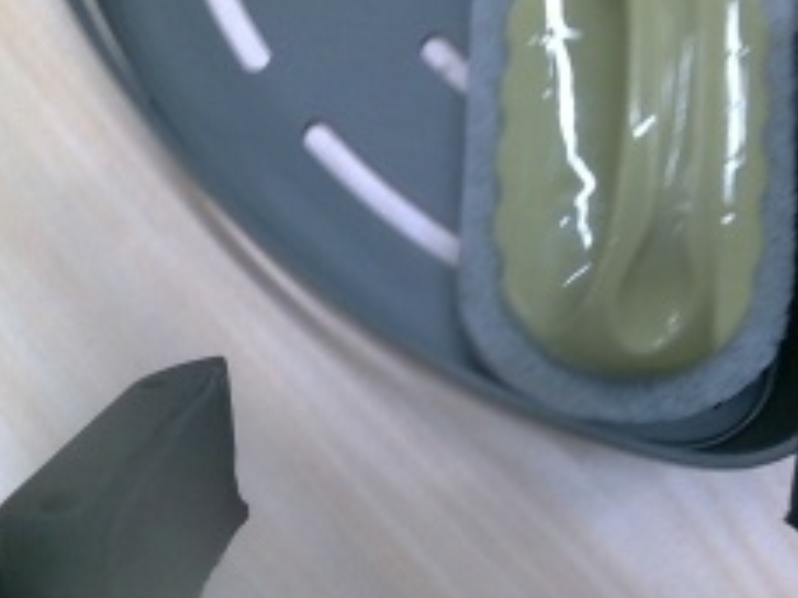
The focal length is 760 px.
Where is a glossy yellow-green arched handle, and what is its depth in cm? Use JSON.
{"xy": [635, 68], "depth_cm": 15.9}
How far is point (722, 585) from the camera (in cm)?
20.1
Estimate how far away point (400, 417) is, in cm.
20.2
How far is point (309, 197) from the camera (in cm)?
20.6
